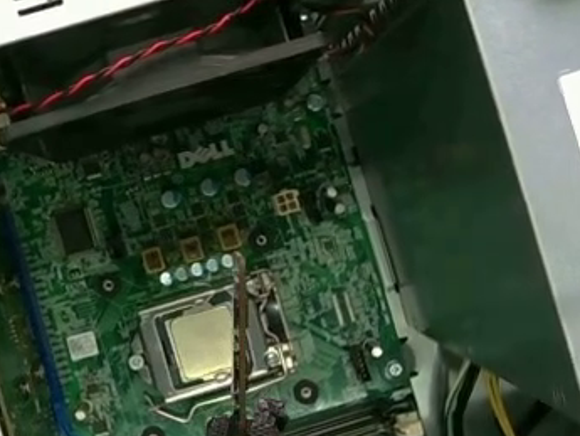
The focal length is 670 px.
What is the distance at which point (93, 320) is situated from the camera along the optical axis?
0.31 metres

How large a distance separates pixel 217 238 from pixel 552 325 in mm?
158

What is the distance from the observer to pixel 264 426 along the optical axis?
15.5cm

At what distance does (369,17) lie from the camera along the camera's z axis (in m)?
0.25

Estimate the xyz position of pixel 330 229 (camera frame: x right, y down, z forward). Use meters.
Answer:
(0.018, 0.005, 0.323)

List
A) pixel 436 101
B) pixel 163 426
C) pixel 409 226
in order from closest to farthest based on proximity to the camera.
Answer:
pixel 436 101
pixel 409 226
pixel 163 426

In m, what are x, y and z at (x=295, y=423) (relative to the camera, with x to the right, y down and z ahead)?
(0.002, 0.097, 0.323)

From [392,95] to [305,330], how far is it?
123 mm

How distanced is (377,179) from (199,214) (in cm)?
8.4

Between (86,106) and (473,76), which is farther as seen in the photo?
(473,76)

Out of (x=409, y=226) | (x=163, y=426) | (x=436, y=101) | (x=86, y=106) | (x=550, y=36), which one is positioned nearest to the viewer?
(x=86, y=106)

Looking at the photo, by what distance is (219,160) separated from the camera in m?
0.31

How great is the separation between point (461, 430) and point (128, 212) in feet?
0.62

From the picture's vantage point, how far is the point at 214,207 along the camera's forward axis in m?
0.31

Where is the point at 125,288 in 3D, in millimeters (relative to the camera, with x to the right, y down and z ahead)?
(-78, 33, 308)

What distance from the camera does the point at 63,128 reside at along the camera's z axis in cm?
17.4

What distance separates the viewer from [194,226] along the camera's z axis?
31.3 cm

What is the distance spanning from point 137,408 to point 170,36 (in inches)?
7.96

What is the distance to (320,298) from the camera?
1.059 ft

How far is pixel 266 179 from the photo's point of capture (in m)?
0.32

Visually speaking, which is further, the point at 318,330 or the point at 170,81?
the point at 318,330

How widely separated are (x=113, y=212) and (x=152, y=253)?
2.7 centimetres

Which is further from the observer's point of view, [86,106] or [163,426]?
[163,426]
